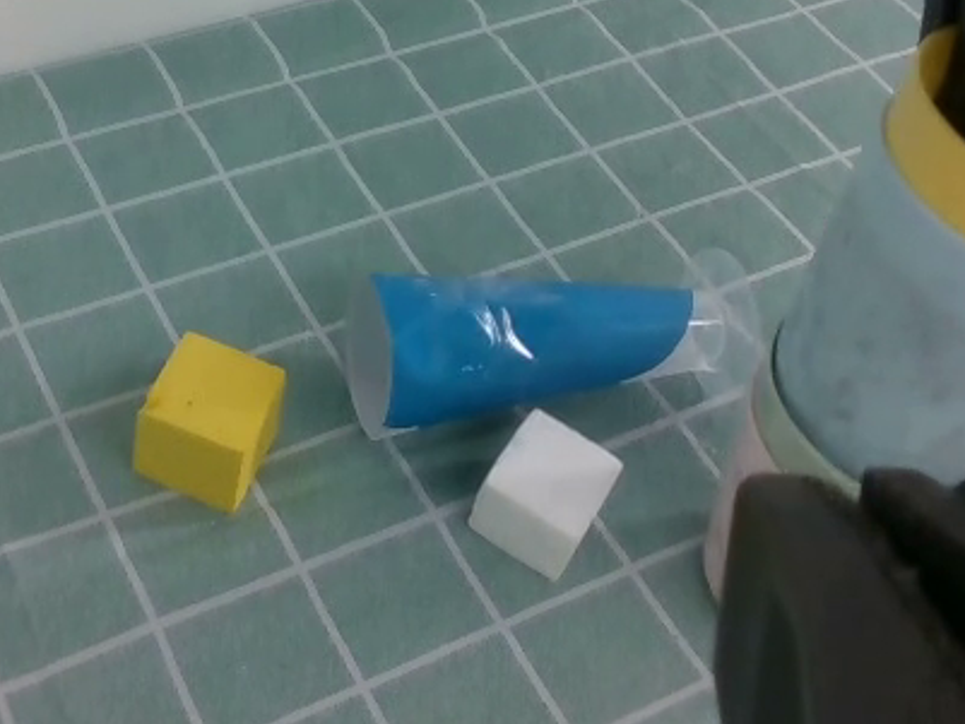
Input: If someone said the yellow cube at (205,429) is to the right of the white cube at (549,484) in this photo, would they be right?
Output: no
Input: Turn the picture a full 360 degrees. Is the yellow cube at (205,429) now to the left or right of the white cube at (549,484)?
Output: left
